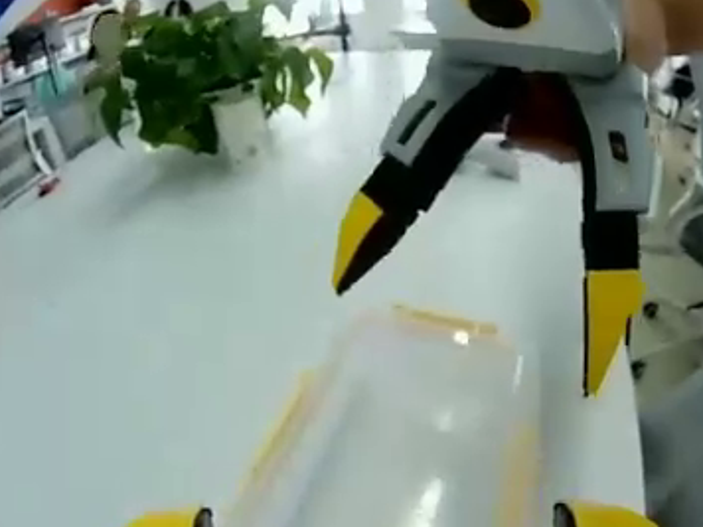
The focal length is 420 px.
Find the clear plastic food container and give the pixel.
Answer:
(386, 484)

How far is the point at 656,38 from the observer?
13.6 centimetres

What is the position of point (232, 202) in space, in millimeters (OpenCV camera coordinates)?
(-160, -84, 543)

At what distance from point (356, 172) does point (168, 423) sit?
414 mm

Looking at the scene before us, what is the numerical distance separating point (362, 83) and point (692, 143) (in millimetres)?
3550

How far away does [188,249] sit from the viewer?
458 mm

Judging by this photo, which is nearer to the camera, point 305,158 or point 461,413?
point 461,413

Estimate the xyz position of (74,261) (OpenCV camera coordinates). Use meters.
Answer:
(-0.378, -0.015, 0.481)

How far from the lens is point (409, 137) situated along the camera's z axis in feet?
0.640

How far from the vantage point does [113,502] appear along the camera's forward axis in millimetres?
215

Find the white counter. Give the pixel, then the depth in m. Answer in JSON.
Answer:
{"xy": [56, 374], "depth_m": 0.315}

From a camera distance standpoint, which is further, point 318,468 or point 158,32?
point 158,32

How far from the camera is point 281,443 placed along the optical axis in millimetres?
251

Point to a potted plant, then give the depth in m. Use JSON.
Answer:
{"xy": [206, 70], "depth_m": 0.533}

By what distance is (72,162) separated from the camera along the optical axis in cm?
92.6

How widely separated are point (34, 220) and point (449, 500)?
33.15 inches

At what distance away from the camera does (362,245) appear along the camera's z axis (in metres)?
0.201

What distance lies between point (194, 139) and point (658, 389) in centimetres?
134.7

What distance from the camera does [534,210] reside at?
46.4cm
